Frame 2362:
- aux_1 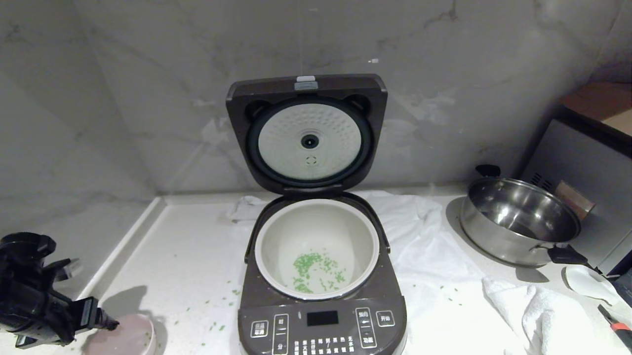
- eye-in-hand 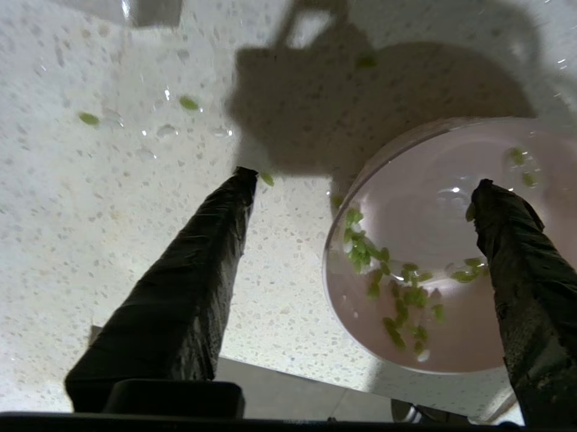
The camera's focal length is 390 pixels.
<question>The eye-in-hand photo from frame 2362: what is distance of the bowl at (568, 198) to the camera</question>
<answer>approximately 171 mm</answer>
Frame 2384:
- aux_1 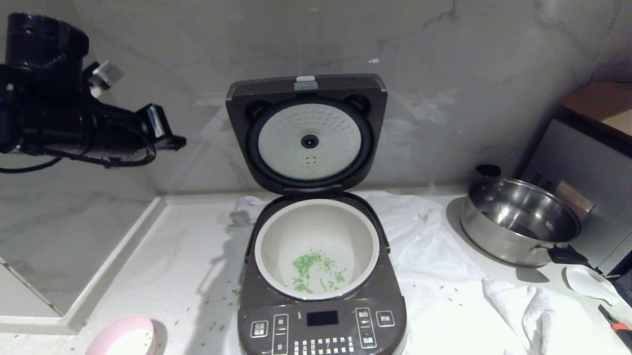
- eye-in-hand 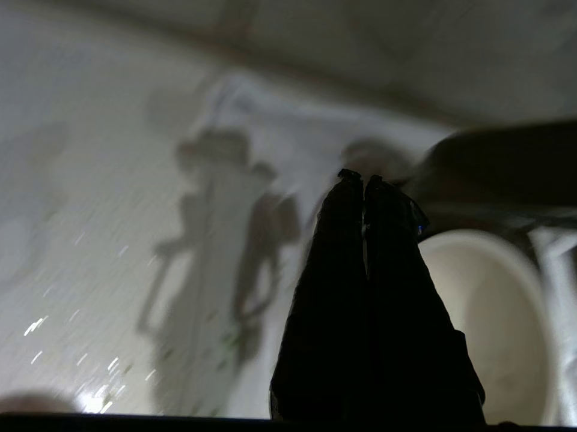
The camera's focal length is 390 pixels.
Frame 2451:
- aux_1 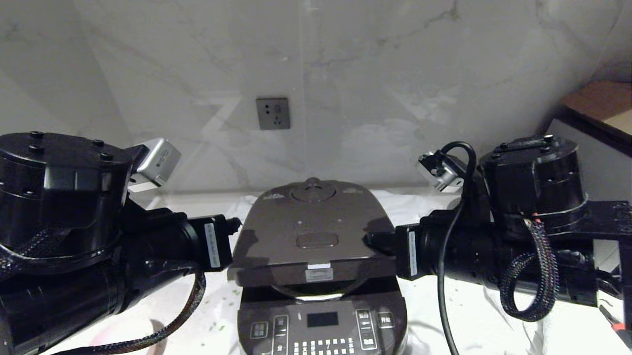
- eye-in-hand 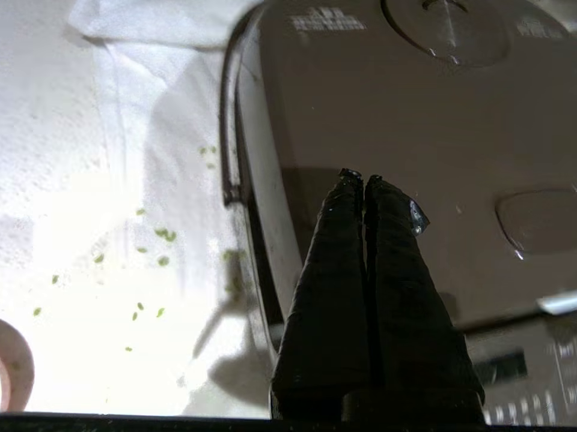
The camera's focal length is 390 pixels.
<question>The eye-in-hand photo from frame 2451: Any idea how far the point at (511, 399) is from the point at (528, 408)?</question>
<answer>approximately 12 mm</answer>
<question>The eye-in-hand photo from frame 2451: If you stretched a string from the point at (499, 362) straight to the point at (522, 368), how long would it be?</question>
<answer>approximately 16 mm</answer>
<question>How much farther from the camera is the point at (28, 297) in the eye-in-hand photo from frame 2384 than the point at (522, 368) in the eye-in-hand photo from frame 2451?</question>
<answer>219 mm</answer>
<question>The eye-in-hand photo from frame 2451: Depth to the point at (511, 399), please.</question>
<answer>approximately 206 mm</answer>
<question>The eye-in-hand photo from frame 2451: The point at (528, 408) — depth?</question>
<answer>approximately 207 mm</answer>
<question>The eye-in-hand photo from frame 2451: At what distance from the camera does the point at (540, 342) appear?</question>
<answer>approximately 217 mm</answer>
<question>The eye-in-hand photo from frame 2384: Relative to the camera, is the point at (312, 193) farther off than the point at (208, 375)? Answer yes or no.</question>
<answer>yes</answer>
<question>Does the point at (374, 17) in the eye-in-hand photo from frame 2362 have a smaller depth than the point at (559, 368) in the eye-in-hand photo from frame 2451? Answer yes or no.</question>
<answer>yes</answer>
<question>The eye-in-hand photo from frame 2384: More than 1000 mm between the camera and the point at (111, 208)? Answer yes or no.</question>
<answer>no</answer>
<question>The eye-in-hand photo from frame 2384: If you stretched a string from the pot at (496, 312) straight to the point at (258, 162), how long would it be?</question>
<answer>approximately 339 mm</answer>
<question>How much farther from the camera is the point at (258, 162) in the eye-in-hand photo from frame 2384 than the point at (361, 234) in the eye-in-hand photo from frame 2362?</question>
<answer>315 mm</answer>
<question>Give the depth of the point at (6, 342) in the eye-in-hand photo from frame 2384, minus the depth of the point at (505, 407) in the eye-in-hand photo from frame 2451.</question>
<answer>209 mm</answer>
